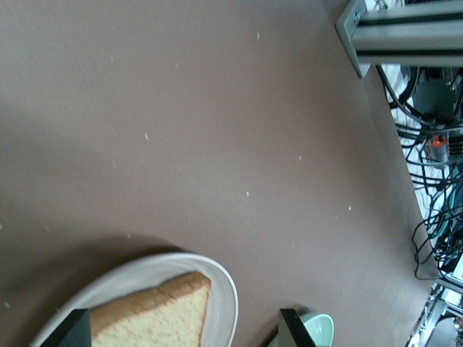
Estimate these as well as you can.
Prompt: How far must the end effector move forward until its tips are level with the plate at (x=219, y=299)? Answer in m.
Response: 0.133 meters.

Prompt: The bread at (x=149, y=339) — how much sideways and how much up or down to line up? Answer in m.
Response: 0.031 meters to the left; 0.051 meters down.

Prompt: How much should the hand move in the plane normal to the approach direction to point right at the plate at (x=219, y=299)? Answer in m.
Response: 0.023 meters to the right; 0.048 meters down.

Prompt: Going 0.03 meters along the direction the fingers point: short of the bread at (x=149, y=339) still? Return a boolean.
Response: True

